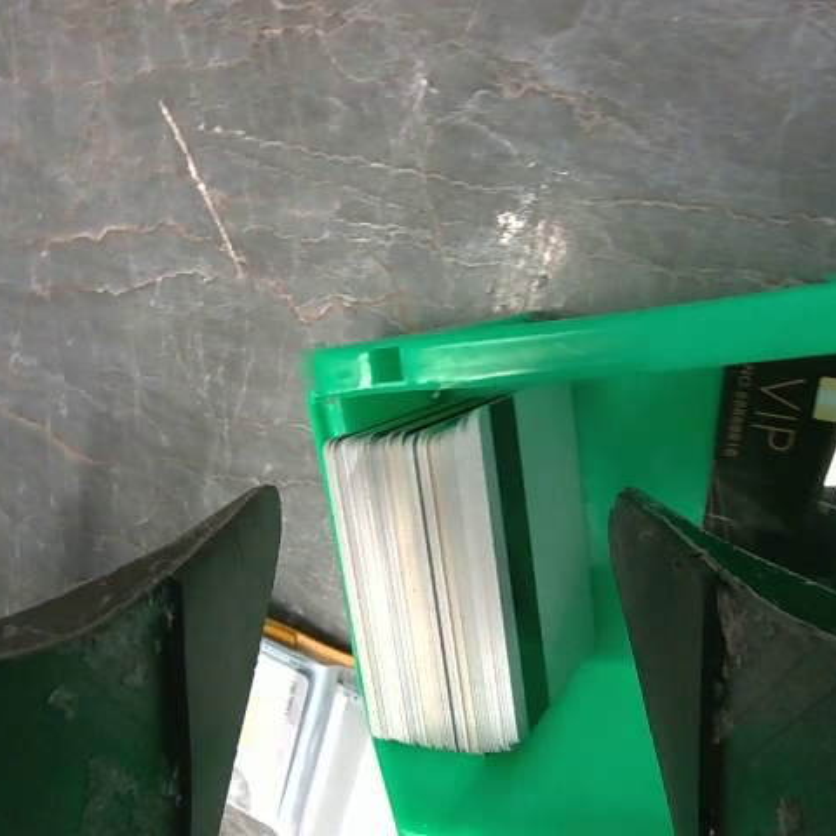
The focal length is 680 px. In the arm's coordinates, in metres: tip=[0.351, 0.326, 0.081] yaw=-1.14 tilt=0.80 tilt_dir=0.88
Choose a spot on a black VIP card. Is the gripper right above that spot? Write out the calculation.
Black VIP card: pixel (835, 451)
Spot straight below the gripper: (451, 494)
Error right in the image ≈ 0.083 m
Error up in the image ≈ 0.005 m
Image right, in the arm's axes = (cos(yaw), sin(yaw)) = (cos(-1.14), sin(-1.14)) = (0.418, -0.909)
Image up, in the arm's axes = (-sin(yaw), cos(yaw)) = (0.909, 0.418)
Move = error right · image right + error up · image up = 0.083 · (0.418, -0.909) + 0.005 · (0.909, 0.418) = (0.039, -0.073) m
New position = tip + move = (0.351, 0.326) + (0.039, -0.073) = (0.390, 0.253) m
Distance to move = √(0.039² + (-0.073)²) = 0.083 m
Lined up (within 0.02 m)? 0.083 ≥ 0.02, so no
